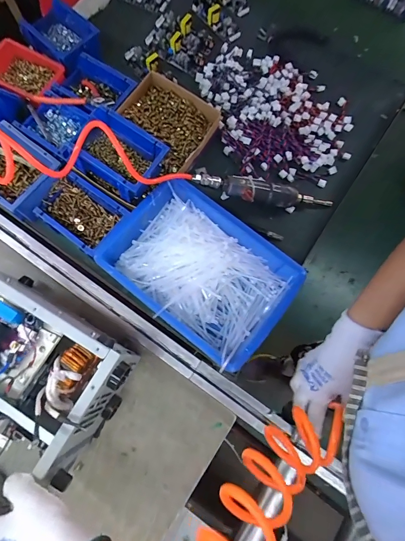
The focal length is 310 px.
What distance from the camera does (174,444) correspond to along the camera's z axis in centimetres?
52.3

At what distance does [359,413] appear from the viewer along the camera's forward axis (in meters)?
0.296

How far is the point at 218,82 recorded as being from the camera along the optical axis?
26.86 inches

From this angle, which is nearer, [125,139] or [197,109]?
[125,139]

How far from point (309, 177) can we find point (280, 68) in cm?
27.9

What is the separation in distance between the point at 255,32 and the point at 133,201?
1.815ft

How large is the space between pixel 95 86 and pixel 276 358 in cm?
108.4

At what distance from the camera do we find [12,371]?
429 millimetres

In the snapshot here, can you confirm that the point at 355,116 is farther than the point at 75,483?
Yes

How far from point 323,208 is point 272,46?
1.505ft

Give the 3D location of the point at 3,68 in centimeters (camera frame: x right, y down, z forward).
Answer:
(-43.0, -43.5, 66.8)

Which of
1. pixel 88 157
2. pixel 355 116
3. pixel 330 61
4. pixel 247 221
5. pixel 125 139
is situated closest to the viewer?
pixel 88 157

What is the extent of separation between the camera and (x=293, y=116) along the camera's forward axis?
0.679 meters

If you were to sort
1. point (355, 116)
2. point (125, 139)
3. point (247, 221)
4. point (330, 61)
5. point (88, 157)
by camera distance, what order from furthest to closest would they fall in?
point (330, 61) > point (355, 116) > point (247, 221) > point (125, 139) > point (88, 157)

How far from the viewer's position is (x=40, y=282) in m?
0.590

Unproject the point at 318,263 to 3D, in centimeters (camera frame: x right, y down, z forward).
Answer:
(55.7, -3.3, 149.3)

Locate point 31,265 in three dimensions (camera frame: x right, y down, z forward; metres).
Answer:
(-0.332, -0.010, 0.602)

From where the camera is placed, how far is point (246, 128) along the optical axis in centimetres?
65.5

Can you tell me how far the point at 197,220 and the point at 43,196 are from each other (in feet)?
0.941

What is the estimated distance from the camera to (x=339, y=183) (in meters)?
0.659

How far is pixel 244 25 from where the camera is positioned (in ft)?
2.456

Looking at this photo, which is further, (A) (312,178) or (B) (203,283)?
(A) (312,178)

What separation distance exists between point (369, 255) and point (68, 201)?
159.4 centimetres
